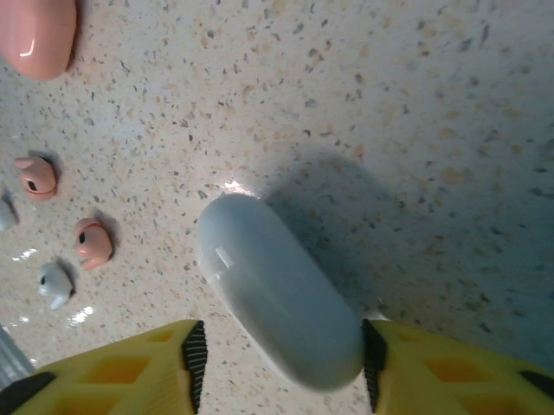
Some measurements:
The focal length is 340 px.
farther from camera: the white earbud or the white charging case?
The white earbud.
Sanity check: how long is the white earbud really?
Approximately 24 mm.
